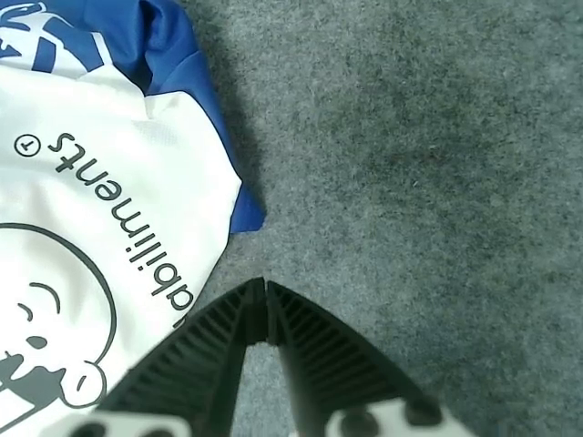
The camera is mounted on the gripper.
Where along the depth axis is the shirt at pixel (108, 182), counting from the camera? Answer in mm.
214 mm
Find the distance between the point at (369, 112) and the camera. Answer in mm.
247 mm
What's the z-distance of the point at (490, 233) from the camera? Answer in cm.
24.2 cm
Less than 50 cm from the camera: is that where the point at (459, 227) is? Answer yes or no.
yes
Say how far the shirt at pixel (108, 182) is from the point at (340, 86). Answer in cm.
14.2 cm
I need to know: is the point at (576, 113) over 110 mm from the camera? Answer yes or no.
yes
